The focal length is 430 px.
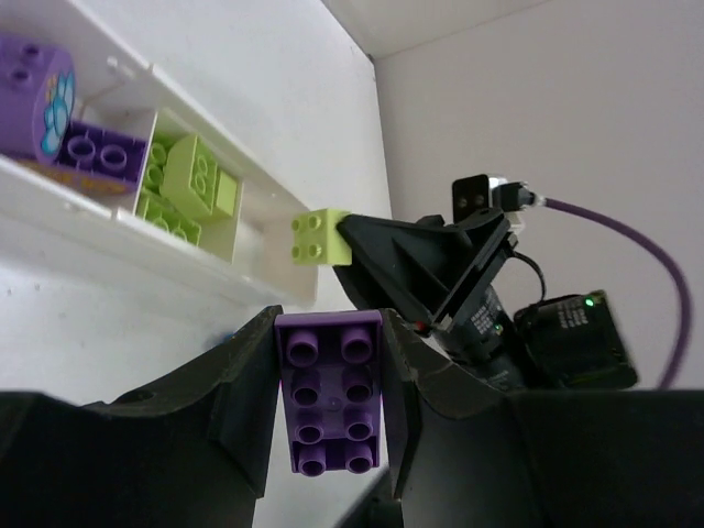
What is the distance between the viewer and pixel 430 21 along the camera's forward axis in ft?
2.492

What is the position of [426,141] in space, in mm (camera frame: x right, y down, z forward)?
(139, -249, 830)

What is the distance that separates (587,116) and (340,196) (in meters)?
0.452

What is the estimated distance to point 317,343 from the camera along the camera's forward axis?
0.134 metres

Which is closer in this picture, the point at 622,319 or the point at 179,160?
the point at 179,160

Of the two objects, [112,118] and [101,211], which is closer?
[101,211]

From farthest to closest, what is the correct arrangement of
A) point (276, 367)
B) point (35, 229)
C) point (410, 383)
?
point (35, 229) > point (276, 367) > point (410, 383)

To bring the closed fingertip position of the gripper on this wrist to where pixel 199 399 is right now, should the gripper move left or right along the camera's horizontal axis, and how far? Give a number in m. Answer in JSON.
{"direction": "left", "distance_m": 0.020}

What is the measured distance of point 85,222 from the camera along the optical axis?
8.59 inches

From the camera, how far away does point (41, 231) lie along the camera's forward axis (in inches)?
9.21

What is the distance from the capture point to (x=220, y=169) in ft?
1.056

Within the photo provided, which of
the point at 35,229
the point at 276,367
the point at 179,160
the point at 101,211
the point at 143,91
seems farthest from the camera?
the point at 179,160

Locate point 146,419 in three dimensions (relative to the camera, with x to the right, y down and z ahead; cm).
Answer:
(-2.3, 1.6, 4.7)

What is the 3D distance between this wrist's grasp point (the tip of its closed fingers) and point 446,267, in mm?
142

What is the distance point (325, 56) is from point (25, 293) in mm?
523

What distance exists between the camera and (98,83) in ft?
0.809

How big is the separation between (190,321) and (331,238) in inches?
6.02

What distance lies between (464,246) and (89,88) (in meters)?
0.246

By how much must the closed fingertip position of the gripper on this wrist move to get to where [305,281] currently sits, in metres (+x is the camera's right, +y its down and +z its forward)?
(-0.038, -0.007, 0.237)

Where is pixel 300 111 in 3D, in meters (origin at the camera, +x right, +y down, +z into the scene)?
(-0.066, -0.196, 0.531)

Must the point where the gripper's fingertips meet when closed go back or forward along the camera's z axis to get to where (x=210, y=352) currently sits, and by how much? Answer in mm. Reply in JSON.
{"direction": "back", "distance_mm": 49}

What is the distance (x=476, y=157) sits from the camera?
79.0 centimetres

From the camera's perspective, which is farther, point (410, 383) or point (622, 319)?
point (622, 319)

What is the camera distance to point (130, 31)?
30.6 centimetres

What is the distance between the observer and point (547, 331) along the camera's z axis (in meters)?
0.290

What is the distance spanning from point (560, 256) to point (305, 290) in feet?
1.728

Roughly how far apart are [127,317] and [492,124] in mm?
705
